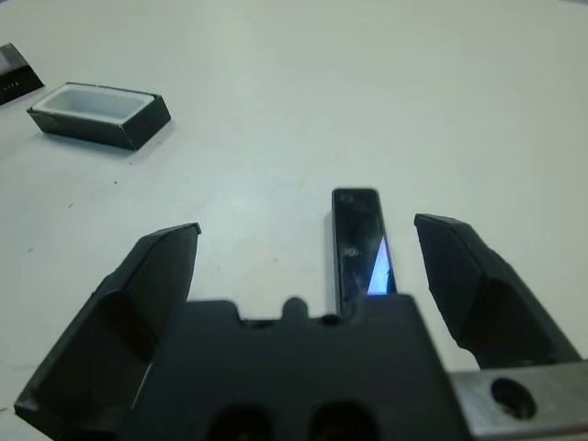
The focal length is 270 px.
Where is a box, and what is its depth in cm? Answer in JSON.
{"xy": [121, 118], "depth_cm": 20.5}
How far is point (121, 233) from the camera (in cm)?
16.8
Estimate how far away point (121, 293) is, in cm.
7.1
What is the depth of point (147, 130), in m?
0.219
